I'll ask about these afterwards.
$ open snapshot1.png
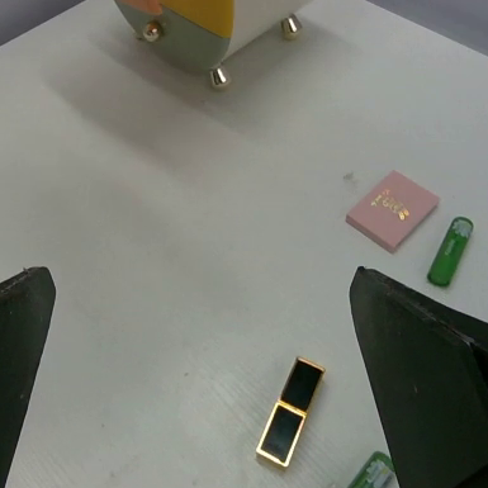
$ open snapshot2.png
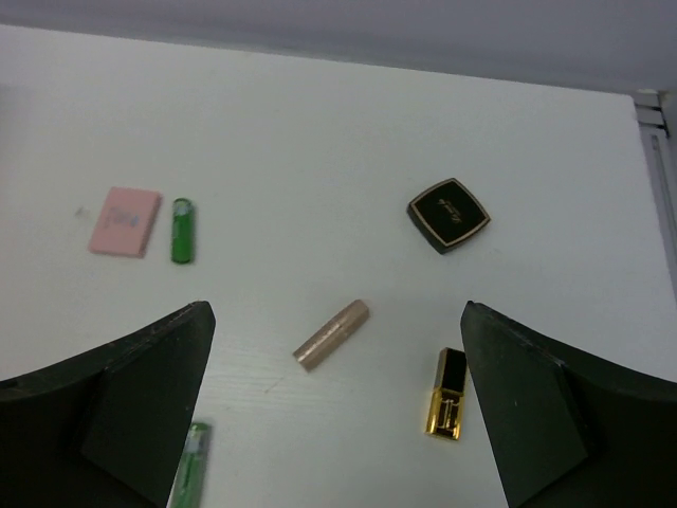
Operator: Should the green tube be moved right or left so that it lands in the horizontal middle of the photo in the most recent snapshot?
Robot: Right
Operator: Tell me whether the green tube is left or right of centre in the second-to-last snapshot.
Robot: Right
